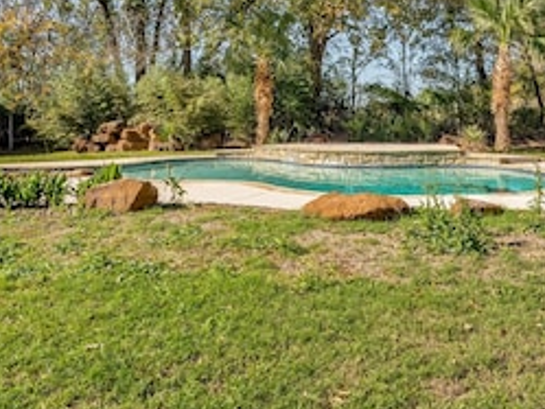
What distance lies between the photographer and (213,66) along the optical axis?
845 inches

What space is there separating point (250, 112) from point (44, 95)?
644 cm

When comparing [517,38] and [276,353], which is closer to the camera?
[276,353]

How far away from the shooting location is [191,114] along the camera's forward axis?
18505 mm

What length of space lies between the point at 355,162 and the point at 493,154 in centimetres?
354

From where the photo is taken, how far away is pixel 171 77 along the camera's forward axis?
19.1m

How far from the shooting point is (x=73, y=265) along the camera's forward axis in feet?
19.6

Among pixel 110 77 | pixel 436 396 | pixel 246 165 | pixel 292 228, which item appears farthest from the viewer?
pixel 110 77

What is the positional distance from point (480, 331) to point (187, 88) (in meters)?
15.6

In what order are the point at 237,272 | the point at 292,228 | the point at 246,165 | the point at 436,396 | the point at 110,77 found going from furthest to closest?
1. the point at 110,77
2. the point at 246,165
3. the point at 292,228
4. the point at 237,272
5. the point at 436,396

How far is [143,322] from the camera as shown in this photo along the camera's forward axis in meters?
4.60

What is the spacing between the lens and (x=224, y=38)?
19904 mm

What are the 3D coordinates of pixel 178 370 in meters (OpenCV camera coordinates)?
(-0.51, 0.91, 3.91)

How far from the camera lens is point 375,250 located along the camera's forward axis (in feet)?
20.4

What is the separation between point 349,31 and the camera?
20.5m

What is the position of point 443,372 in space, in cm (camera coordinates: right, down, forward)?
(98, 93, 379)

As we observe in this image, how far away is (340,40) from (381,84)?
2.09 meters

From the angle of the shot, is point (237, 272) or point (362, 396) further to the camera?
point (237, 272)

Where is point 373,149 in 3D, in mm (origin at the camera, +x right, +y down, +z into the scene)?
(2500, -1376, 15808)

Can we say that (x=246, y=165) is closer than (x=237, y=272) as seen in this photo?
No

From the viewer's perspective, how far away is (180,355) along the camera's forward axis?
4100mm

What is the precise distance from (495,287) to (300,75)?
52.3 feet

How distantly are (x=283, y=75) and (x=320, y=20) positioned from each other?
6.84 feet
